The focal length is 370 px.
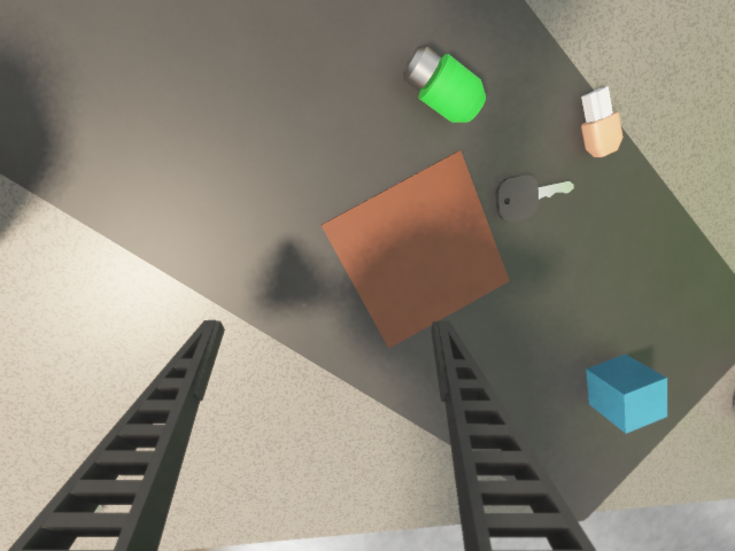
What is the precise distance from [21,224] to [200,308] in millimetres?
89

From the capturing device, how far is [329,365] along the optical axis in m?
0.231

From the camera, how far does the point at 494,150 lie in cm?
21.3

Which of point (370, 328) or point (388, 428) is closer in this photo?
point (370, 328)

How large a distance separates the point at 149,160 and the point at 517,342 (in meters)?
0.244

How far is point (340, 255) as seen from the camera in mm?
210

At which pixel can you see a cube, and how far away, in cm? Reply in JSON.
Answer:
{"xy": [627, 393], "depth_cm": 24.3}

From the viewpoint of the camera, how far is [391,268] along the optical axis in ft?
0.716

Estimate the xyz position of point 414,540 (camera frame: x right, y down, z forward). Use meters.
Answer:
(0.191, 1.088, 1.522)

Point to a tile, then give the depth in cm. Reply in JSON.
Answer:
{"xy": [418, 249], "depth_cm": 21.9}

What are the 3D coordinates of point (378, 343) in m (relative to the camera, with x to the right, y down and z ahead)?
(0.007, 0.043, 0.233)

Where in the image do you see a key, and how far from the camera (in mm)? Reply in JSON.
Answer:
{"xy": [524, 196], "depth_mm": 221}

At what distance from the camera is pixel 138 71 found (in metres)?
0.169

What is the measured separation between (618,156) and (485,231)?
9.7 centimetres

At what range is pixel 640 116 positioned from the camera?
0.743 feet

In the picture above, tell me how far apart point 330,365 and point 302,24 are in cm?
18.4

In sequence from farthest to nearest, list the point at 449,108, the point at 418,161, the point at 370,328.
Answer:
the point at 370,328
the point at 418,161
the point at 449,108

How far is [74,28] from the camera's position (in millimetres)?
160

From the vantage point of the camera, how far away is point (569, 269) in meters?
0.246

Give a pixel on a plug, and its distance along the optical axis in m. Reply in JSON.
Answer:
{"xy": [445, 84], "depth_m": 0.176}

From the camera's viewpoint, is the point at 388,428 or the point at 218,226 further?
the point at 388,428
